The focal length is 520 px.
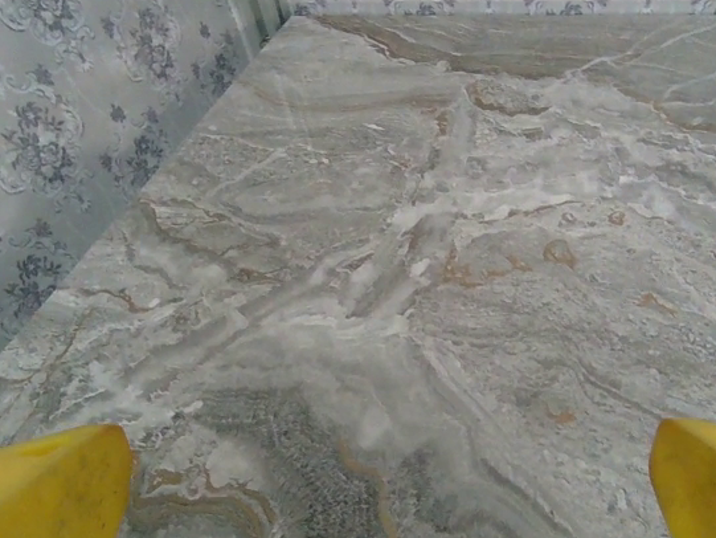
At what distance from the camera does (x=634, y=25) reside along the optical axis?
33.0 centimetres

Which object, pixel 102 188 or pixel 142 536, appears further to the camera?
pixel 102 188

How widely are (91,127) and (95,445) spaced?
304 millimetres

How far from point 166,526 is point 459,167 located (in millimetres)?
206

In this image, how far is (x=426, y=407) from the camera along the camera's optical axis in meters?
0.190

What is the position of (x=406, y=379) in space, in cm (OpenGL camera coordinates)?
(1.9, -4.2, -19.9)

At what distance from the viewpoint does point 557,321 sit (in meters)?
0.202

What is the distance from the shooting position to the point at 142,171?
1.256 feet

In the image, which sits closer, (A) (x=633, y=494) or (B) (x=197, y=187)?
(A) (x=633, y=494)

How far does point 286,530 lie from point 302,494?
1.2 cm

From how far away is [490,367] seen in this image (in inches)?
7.69

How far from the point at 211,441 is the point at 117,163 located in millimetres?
239

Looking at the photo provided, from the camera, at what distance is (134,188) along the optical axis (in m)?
0.379

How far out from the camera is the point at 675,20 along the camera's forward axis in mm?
325

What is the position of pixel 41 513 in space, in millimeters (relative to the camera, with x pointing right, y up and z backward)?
(-44, -34, -74)

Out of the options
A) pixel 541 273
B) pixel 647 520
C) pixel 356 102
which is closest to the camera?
pixel 647 520

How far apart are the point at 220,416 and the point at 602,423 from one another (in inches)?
5.50

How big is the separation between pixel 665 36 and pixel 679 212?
0.161 m

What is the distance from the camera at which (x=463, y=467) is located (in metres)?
0.174

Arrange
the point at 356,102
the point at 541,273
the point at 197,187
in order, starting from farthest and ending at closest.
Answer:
1. the point at 356,102
2. the point at 197,187
3. the point at 541,273

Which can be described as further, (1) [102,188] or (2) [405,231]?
(1) [102,188]

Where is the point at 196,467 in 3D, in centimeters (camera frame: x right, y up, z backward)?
(-5.9, -7.2, -19.2)

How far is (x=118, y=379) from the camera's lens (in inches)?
8.83
